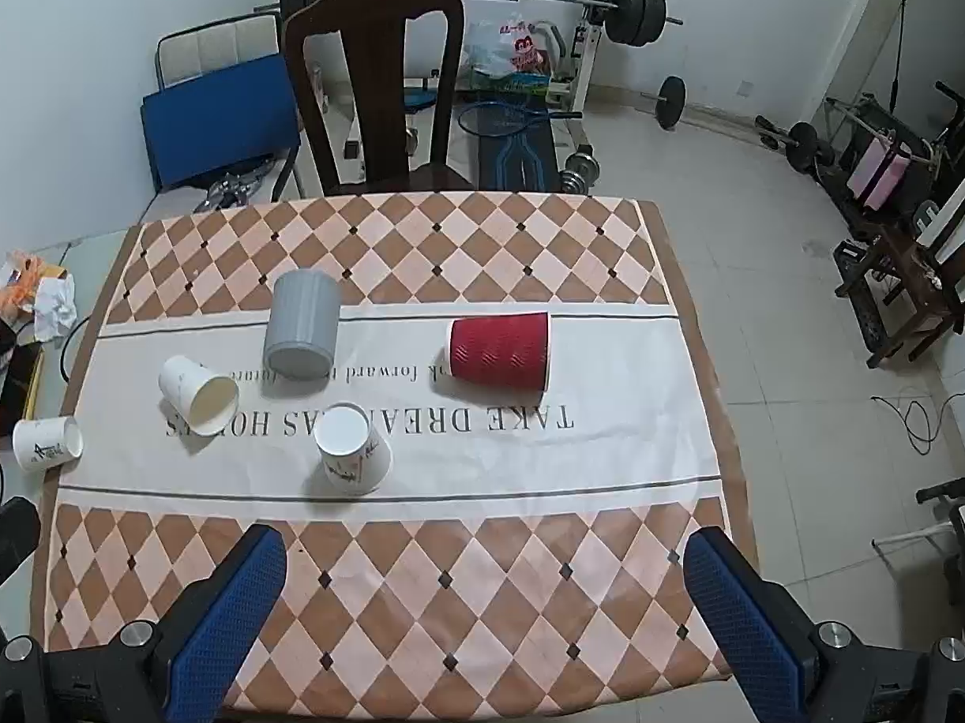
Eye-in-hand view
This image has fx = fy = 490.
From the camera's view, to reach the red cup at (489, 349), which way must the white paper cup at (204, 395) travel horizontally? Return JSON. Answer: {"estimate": "right"}
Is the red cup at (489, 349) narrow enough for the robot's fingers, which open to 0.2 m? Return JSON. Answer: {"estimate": true}
